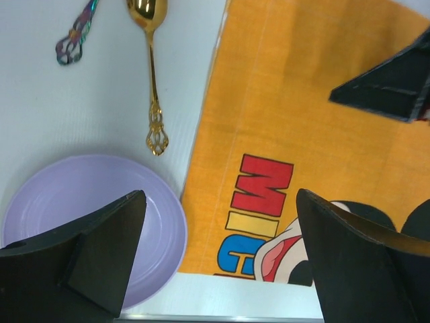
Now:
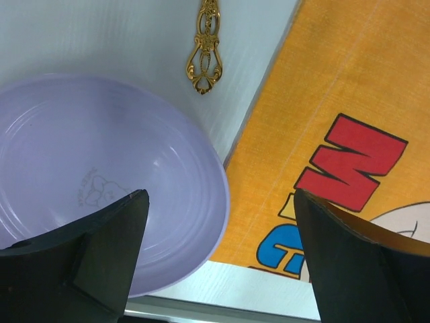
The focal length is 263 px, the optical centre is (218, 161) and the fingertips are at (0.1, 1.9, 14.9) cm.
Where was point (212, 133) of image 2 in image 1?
[169, 180]
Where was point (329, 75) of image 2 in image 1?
[231, 133]
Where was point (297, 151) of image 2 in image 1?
[225, 181]
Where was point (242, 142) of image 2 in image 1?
[188, 181]
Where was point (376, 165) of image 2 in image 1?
[278, 182]
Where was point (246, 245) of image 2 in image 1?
[208, 256]
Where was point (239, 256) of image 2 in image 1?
[205, 265]
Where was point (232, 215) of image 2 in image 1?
[192, 233]
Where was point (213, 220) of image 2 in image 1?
[179, 237]
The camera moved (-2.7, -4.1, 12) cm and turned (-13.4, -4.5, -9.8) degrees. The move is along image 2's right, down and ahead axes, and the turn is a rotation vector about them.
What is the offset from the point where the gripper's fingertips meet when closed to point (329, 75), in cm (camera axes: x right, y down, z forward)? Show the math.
In image 1: (231, 133)
Lens distortion: small
With the camera's turn undone = (231, 133) rotated by (13.4, 4.5, 9.8) degrees = (263, 72)
Shift in x = 263 - 329 = -66 px
Pixels from centre = 263 - 218 = 45 px
Depth = (focal length * move right - pixels from centre * move ahead) / shift = (263 * (-2.7) - 45 * 12) / (-66) = (-710.1 - 540) / (-66) = -1250.1 / (-66) = 18.9 cm
Right of the camera ~ 8.1 cm
Down from the camera ~ -6.3 cm
From the fingertips = (right, down, depth) - fingertips = (8.1, -6.3, 18.9) - (0.1, 1.9, 14.9) = (8.0, -8.2, 4.0) cm
Would closing now pinch that exact spot? no
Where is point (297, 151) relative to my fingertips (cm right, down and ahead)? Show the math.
In image 1: (225, 181)
Lens distortion: small
With the camera's turn undone = (225, 181) rotated by (13.4, 4.5, 9.8) degrees = (248, 122)
Shift in x = 248 - 297 = -49 px
Pixels from centre = 248 - 218 = 30 px
Depth = (focal length * move right - pixels from centre * move ahead) / shift = (263 * (-2.7) - 30 * 12) / (-49) = (-710.1 - 360) / (-49) = -1070.1 / (-49) = 21.8 cm
Right of the camera = (x - centre x) * depth / focal length = (297 - 218) * 21.8 / 263 = 6.5 cm
Down from the camera = (y - centre y) * depth / focal length = (151 - 161) * 21.8 / 263 = -0.8 cm
From the fingertips = (right, down, depth) - fingertips = (6.5, -0.8, 21.8) - (0.1, 1.9, 14.9) = (6.4, -2.7, 6.9) cm
Would closing now pinch that exact spot? no
